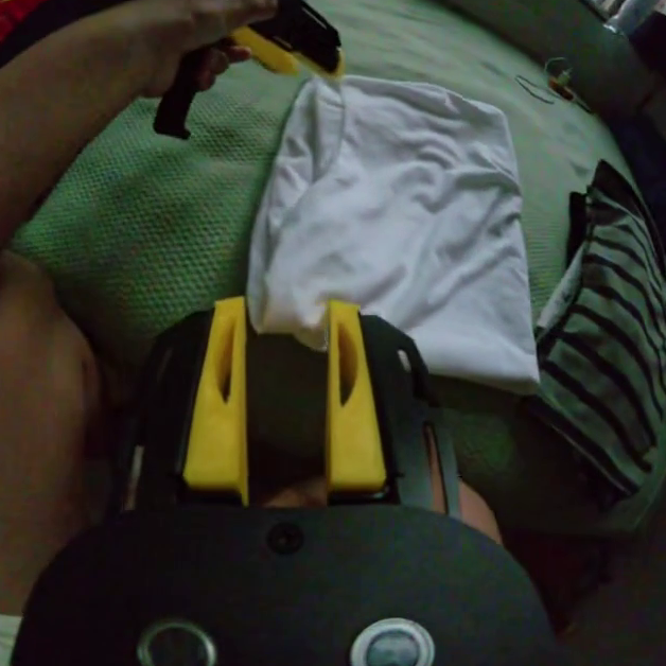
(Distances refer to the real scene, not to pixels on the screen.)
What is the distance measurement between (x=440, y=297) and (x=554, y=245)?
0.28 metres

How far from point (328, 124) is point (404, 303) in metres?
0.24

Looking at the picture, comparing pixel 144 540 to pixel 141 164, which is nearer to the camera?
pixel 144 540

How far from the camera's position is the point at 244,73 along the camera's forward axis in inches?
12.84

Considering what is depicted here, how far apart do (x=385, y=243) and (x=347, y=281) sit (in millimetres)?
67

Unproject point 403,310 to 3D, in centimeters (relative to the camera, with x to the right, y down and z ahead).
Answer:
(6.3, -2.0, 26.4)

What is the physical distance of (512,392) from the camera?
11.80 inches

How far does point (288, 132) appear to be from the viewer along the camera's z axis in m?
0.30

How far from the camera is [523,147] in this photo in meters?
0.45

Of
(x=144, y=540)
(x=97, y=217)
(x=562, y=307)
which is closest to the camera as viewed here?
(x=144, y=540)

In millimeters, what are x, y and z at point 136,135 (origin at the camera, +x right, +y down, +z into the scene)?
(-243, -249, 270)

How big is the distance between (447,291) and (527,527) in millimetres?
320

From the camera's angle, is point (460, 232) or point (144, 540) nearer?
point (144, 540)

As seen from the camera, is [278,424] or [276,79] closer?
[278,424]

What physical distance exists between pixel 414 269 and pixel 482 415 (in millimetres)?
166

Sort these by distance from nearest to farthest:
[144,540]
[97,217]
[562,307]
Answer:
[144,540]
[97,217]
[562,307]

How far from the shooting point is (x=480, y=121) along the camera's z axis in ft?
1.17

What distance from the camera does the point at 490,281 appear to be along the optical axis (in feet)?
1.00

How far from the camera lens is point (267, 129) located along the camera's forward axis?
315 mm

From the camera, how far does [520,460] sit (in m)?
0.29

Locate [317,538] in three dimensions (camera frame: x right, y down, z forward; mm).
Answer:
(-2, 38, 48)

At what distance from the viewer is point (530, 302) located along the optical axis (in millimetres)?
343

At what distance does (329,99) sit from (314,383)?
1.137 ft
